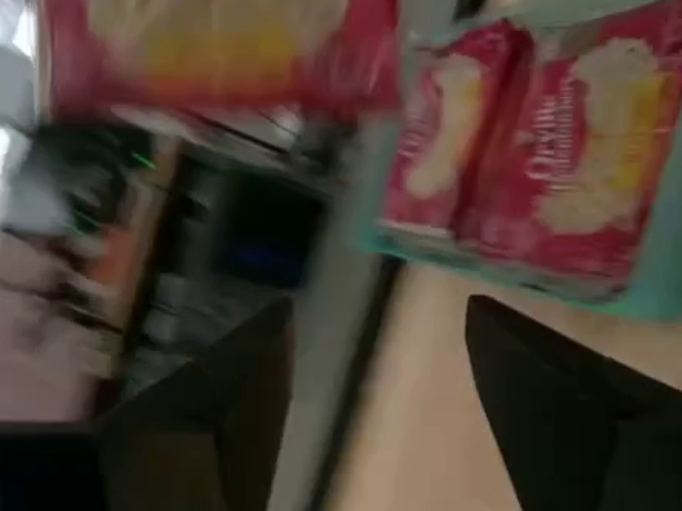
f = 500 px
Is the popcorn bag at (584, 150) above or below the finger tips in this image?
above
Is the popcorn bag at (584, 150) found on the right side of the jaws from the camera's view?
yes
